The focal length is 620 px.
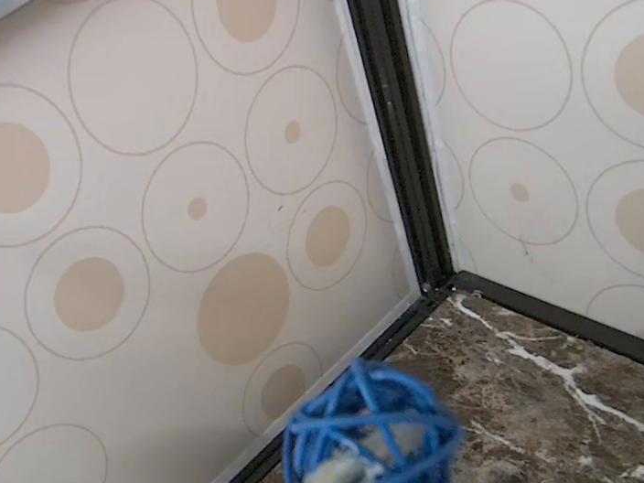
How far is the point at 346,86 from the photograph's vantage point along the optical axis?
23.23 inches

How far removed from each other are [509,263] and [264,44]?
31.8cm

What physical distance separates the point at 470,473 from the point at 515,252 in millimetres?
222

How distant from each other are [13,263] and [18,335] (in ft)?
0.17

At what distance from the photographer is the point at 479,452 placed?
0.51 m

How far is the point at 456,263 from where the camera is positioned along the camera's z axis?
0.71 meters

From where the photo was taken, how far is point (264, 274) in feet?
1.90

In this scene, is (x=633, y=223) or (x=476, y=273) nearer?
(x=633, y=223)

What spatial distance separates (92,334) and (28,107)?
172mm

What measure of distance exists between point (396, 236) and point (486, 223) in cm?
9.5

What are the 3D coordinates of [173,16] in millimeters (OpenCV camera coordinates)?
(-113, -154, 456)

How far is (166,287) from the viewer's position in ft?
1.67

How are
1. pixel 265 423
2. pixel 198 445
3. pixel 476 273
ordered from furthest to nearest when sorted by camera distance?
pixel 476 273 → pixel 265 423 → pixel 198 445

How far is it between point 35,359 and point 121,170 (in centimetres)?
15.2

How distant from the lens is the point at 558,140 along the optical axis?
53.5 centimetres

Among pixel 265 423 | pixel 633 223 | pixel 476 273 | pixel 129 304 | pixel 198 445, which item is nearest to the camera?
pixel 129 304

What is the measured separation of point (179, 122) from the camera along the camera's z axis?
18.90 inches

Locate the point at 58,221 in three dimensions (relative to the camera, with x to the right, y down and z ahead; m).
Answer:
(-0.196, -0.014, 0.430)

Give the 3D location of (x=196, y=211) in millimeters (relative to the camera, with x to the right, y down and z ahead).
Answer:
(-109, -23, 511)

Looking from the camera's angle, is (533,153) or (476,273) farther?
(476,273)

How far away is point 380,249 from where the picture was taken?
2.237 feet

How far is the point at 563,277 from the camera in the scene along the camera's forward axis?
61.0 centimetres

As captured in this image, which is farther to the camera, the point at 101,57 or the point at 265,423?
the point at 265,423
